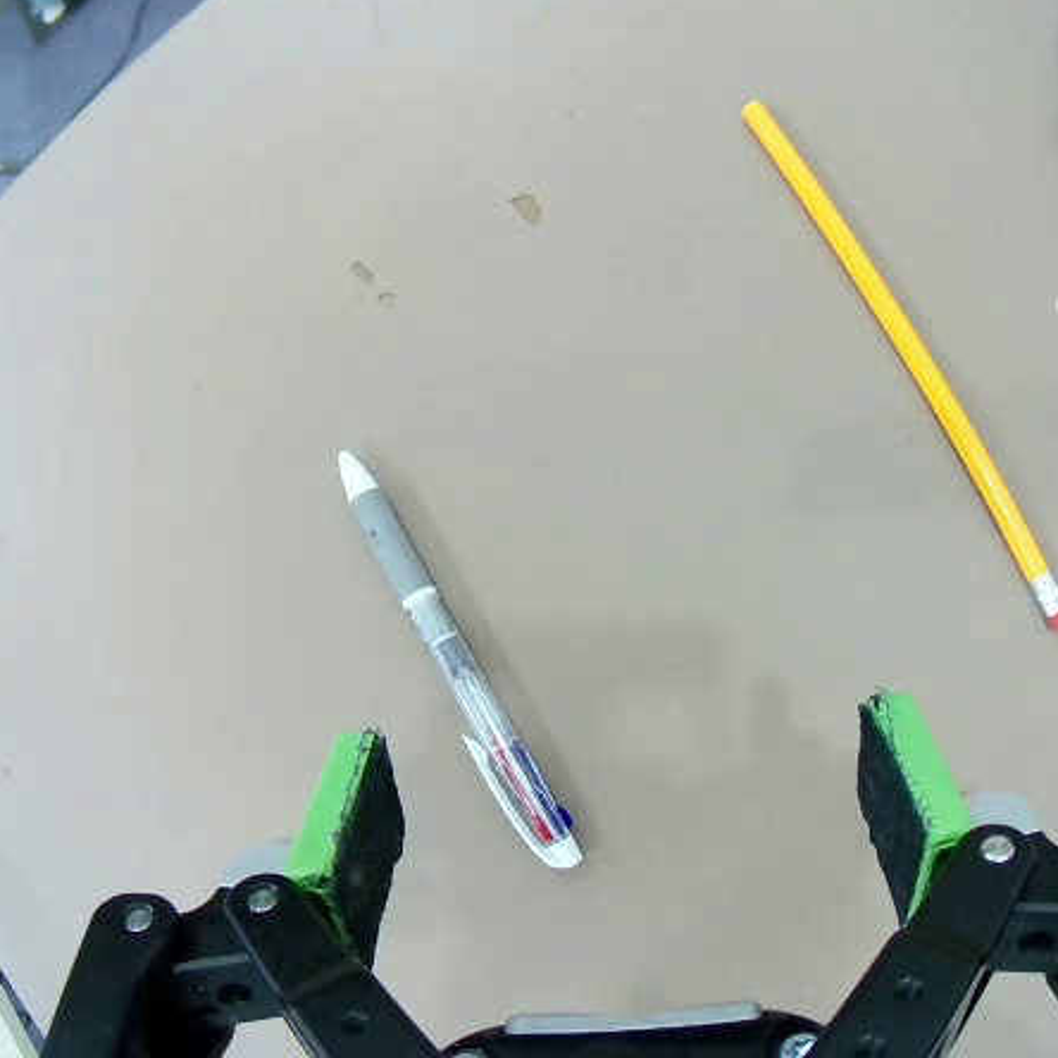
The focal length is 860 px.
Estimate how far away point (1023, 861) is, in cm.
9.0
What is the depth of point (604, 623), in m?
0.251
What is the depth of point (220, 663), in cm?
27.0
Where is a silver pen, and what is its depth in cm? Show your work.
Position in the image: (451, 661)
Edges: (339, 469), (567, 868)
Apparent size = √((567 - 339)² + (868 - 469)²) = 460 px
Physical size ≈ 13.9 cm
Depth = focal length · physical size / apparent size = 860 · 13.9 / 460 = 26.0 cm
